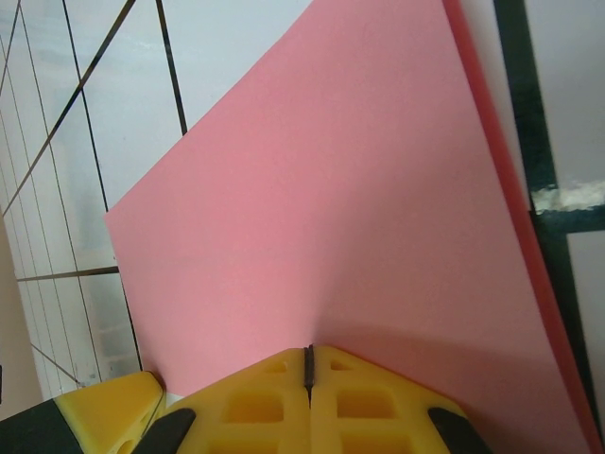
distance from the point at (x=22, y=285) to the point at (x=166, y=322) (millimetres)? 511 millimeters
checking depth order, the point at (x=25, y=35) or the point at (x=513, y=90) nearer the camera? the point at (x=513, y=90)
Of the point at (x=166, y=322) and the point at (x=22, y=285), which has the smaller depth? the point at (x=166, y=322)
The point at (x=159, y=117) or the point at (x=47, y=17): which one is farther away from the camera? the point at (x=47, y=17)
